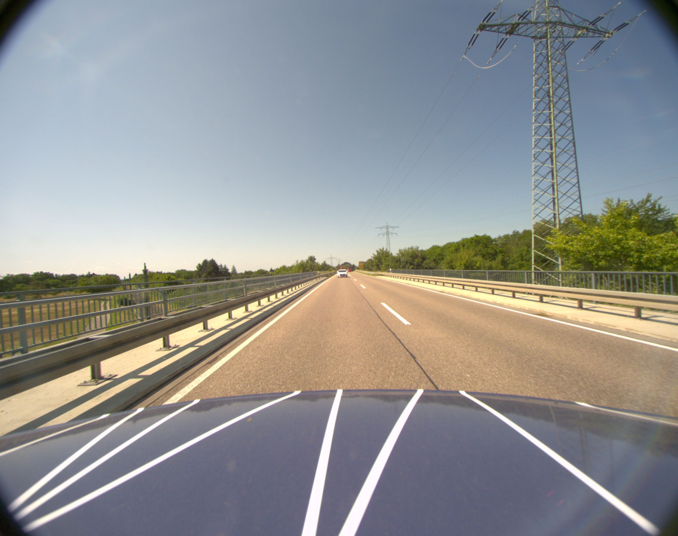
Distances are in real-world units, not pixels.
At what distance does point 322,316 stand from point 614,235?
12.6m

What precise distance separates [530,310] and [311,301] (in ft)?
29.1

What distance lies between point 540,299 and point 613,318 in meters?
2.17

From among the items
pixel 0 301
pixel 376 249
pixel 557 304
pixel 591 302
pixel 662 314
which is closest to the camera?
pixel 0 301

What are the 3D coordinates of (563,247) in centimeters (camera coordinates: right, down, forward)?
(1106, -112, 1180)

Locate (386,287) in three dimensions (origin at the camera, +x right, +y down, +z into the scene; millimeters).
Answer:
(3467, 1280, 17857)

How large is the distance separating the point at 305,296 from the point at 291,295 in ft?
3.06

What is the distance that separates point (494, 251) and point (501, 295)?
233 ft

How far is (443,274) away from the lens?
1813 centimetres

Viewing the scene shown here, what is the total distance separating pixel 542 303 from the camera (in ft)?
27.2

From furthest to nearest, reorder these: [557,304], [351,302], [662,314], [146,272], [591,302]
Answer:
[146,272], [351,302], [557,304], [591,302], [662,314]

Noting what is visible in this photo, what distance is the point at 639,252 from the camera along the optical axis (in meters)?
9.70

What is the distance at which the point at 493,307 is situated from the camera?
344 inches

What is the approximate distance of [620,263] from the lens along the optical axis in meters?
10.2

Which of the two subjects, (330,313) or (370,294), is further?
(370,294)

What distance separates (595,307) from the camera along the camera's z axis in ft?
23.8

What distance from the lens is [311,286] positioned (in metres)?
21.8

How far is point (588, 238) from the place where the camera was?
33.5 ft

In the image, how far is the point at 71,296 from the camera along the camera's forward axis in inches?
211

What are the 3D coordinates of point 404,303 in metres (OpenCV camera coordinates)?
(2.72, 1.42, 10.20)

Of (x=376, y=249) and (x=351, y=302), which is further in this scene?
(x=376, y=249)

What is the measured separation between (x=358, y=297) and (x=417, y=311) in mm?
4614
